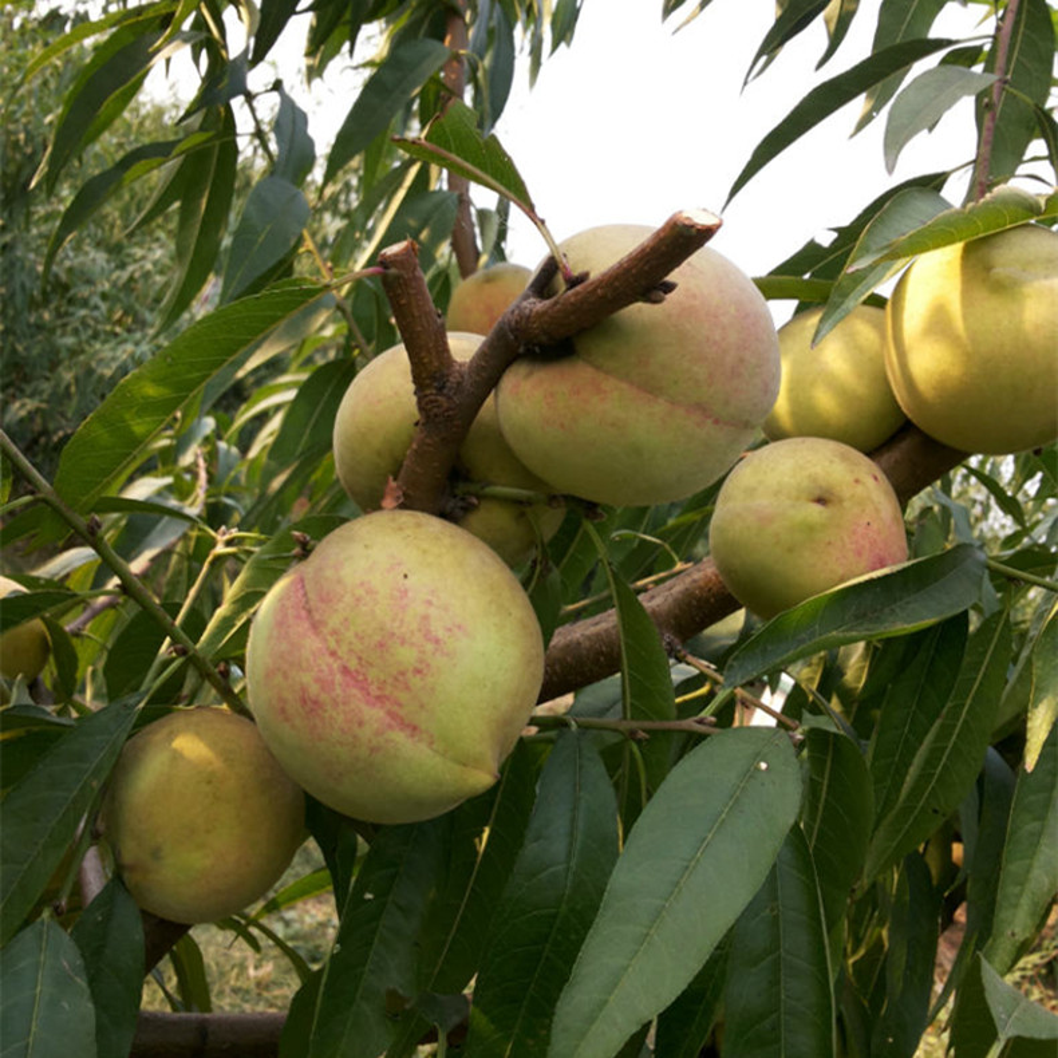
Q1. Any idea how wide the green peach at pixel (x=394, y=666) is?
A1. 7.1 cm

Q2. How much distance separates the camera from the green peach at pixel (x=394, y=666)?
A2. 43.5 cm

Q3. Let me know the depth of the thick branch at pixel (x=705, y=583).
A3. 56.0 cm

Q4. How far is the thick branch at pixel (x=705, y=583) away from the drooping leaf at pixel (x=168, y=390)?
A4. 17.0 cm

